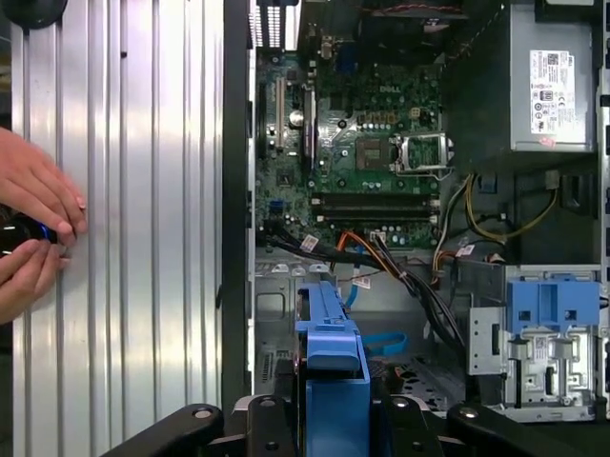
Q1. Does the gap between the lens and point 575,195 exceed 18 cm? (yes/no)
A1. Yes

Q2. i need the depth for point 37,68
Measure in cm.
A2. About 47.4 cm

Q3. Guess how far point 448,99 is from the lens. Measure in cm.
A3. About 47.4 cm

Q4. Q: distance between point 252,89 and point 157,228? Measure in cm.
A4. About 24.4 cm

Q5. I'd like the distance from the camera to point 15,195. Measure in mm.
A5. About 416 mm

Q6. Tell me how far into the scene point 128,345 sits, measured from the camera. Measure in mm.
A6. About 481 mm

